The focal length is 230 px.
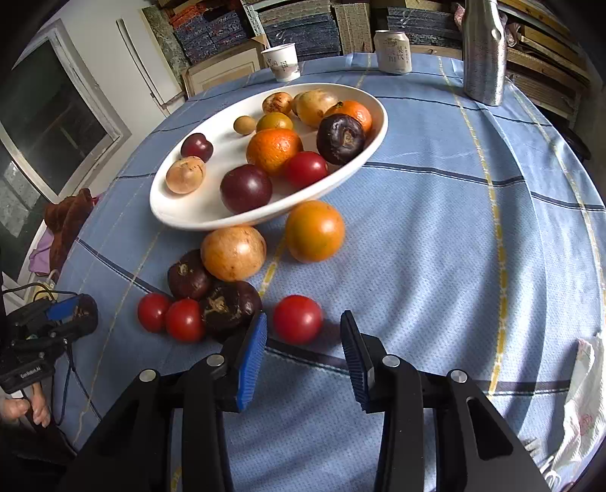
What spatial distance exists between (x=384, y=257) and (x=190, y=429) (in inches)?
5.39

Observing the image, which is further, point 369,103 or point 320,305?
point 369,103

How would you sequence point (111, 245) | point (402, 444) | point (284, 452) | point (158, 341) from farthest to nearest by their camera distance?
point (111, 245)
point (158, 341)
point (284, 452)
point (402, 444)

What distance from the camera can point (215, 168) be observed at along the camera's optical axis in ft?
0.77

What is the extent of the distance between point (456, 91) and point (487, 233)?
11.50 inches

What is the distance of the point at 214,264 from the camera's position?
0.452 ft

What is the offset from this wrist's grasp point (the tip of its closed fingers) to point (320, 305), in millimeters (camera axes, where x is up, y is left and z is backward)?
(8, -9, -10)

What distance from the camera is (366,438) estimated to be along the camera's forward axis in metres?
0.09

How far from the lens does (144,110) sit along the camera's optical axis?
3.163 feet

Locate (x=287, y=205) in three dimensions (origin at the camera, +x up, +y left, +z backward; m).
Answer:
(0.031, 0.010, -0.135)

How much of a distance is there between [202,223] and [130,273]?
0.480ft

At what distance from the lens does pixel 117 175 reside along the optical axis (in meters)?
0.39

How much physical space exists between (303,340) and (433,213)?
0.12m

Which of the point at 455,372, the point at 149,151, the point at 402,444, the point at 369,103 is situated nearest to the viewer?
the point at 402,444

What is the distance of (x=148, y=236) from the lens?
0.748 ft

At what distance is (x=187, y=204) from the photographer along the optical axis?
0.21 m

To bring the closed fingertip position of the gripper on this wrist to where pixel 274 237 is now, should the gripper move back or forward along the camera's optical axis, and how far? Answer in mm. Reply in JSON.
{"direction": "forward", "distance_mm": 45}

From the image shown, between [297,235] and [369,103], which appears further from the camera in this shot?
[369,103]

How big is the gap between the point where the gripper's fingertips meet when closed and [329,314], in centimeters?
1.5

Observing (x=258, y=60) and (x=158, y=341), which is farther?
(x=258, y=60)

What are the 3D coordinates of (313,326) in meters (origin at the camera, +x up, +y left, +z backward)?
(-0.035, -0.004, -0.117)

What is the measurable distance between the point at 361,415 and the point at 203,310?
11.1 cm

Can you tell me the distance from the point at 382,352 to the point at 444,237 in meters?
0.10

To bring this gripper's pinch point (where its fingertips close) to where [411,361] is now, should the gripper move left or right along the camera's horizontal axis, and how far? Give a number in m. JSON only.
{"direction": "right", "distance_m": 0.056}

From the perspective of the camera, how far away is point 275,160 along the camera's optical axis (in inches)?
6.39

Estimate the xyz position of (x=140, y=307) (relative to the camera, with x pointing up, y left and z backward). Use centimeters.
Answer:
(-3.8, 12.7, -14.6)

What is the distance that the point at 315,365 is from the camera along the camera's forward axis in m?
0.12
